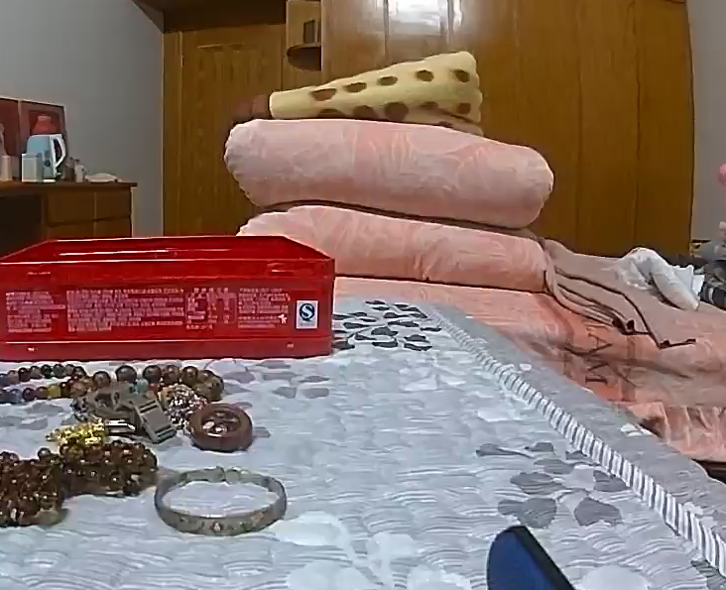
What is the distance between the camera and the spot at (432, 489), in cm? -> 23.3 cm
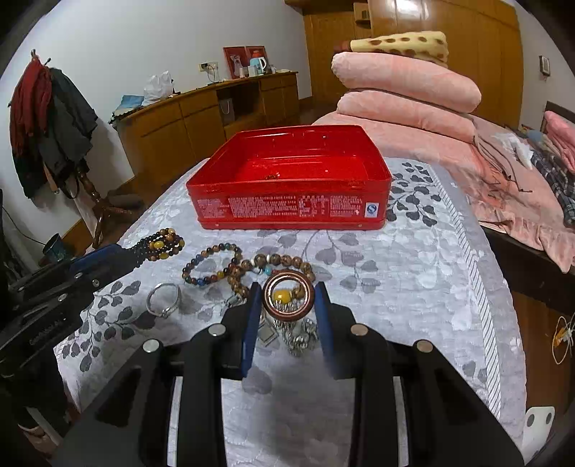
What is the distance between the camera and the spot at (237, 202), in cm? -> 25.2 cm
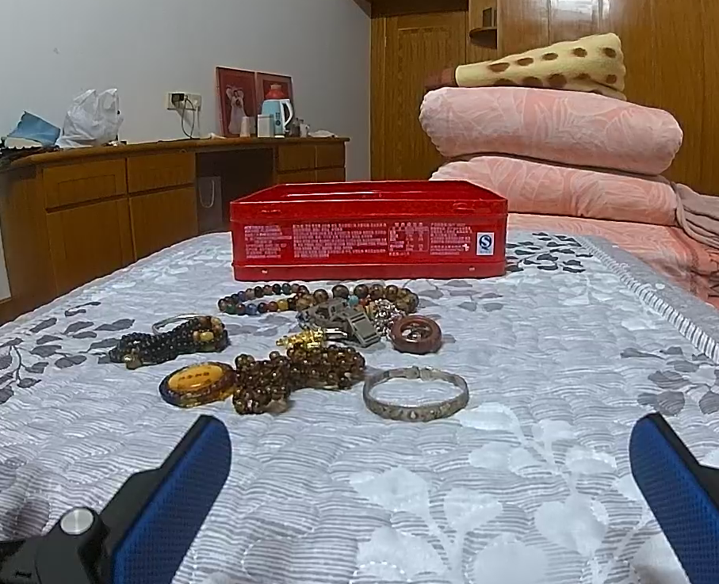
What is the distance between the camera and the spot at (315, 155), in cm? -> 281.8 cm
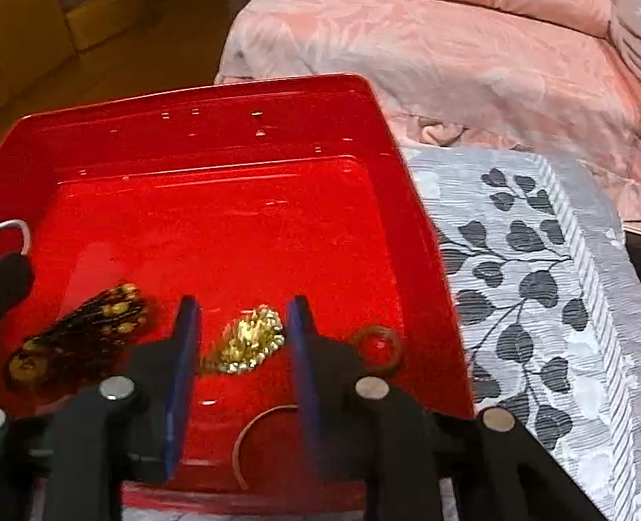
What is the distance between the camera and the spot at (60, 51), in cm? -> 132.2 cm
